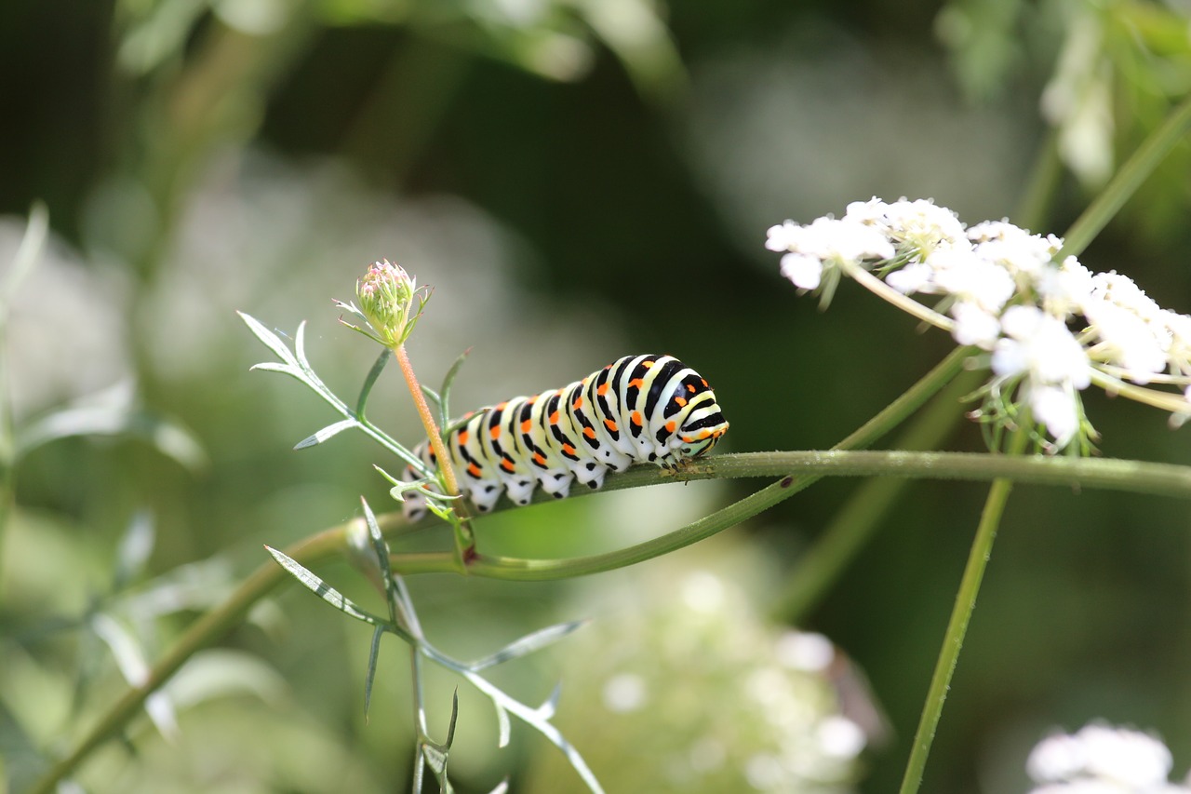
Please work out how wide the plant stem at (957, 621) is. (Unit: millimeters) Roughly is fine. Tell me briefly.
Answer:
Probably around 2 mm.
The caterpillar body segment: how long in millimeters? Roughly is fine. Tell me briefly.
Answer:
Somewhere around 42 mm.
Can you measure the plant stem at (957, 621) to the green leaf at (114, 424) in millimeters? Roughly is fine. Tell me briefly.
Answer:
That's roughly 131 mm.
